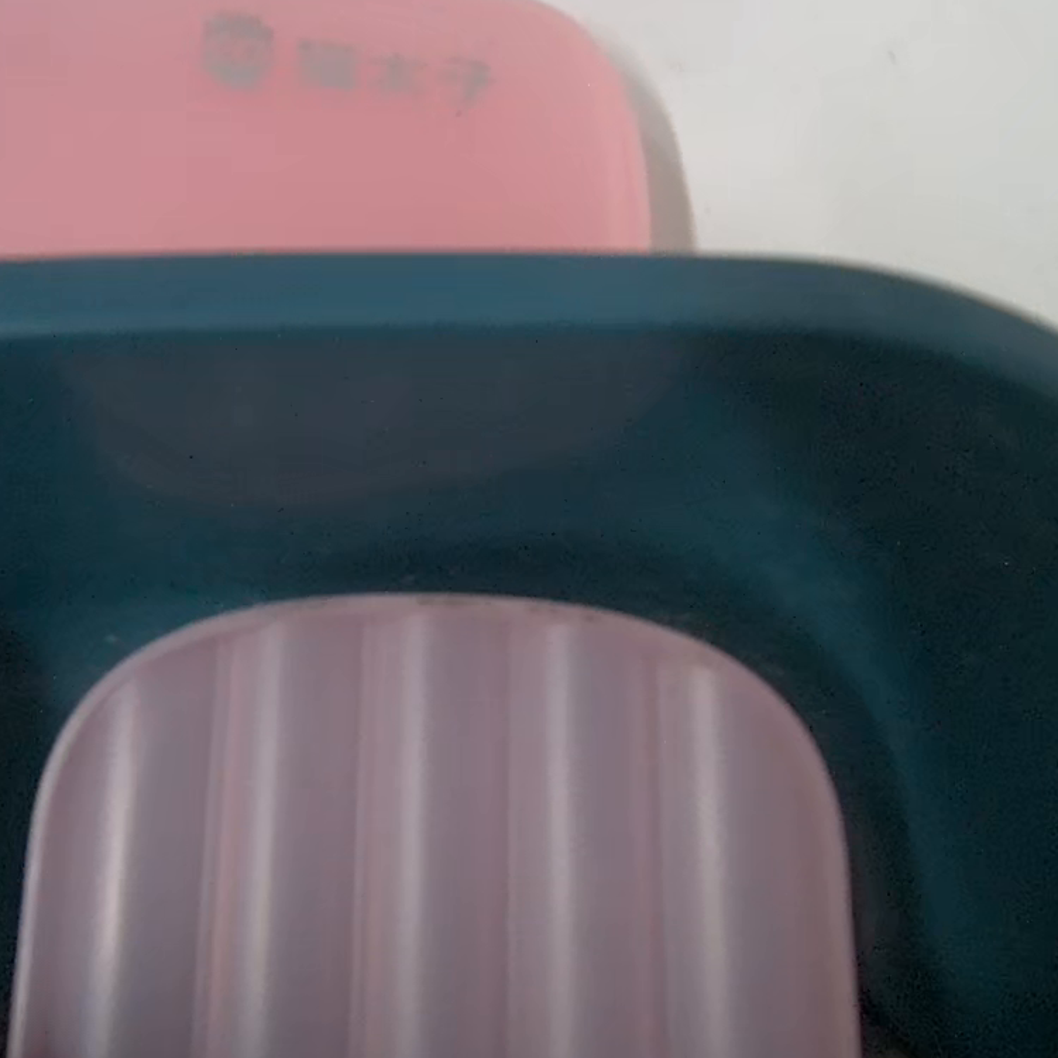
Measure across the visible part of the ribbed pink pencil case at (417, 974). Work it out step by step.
Real size: about 6.5 cm
Endpoints: (14, 974), (856, 974)
Size in pixels = 856 - 14 = 842 px
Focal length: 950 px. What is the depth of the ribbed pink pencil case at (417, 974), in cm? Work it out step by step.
Depth = focal length * real size / size in pixels = 950 * 6.5 / 842 = 7.3 cm
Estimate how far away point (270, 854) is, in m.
0.074
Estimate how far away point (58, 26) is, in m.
0.142
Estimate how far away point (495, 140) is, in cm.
12.8
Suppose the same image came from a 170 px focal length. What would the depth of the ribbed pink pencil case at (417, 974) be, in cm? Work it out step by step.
Depth = focal length * real size / size in pixels = 170 * 6.5 / 842 = 1.3 cm
